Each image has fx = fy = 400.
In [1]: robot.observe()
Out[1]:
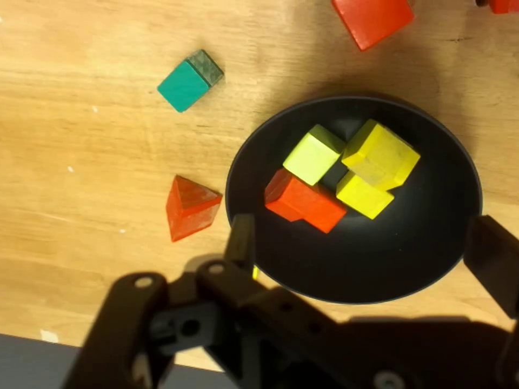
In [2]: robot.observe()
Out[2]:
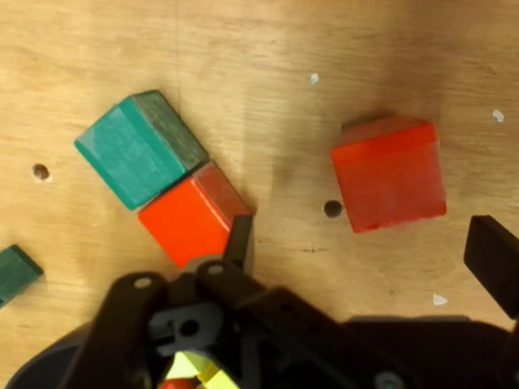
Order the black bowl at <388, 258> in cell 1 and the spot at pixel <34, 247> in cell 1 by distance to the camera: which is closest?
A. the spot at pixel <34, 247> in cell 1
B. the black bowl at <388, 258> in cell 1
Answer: B
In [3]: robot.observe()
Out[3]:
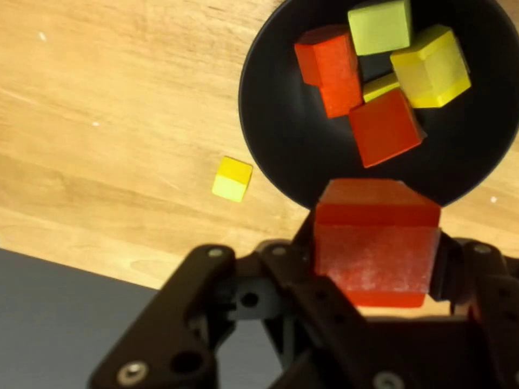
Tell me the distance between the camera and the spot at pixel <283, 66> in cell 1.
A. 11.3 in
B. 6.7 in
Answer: A
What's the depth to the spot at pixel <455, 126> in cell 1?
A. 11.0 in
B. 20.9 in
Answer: A
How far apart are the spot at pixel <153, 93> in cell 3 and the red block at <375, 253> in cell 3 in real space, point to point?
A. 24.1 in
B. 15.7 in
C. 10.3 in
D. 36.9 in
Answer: C
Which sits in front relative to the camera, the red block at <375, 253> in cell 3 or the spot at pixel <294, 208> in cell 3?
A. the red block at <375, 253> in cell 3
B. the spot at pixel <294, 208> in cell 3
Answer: A
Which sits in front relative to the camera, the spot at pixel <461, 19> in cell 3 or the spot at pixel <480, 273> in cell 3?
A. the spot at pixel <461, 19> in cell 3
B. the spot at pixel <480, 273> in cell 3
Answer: B
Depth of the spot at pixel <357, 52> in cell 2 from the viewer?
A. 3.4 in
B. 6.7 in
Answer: B
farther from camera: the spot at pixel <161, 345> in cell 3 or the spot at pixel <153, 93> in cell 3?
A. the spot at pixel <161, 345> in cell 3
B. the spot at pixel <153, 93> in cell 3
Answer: B
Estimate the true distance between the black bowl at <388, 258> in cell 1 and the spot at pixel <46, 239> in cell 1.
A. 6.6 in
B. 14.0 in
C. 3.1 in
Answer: B
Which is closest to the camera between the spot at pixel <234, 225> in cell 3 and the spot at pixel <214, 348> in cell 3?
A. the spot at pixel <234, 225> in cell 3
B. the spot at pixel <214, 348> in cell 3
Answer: B
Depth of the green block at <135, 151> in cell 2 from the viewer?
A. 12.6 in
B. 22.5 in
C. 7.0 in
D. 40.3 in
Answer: C
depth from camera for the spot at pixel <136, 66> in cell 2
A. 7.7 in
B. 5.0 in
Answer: A
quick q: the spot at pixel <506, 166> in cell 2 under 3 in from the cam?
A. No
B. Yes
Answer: A
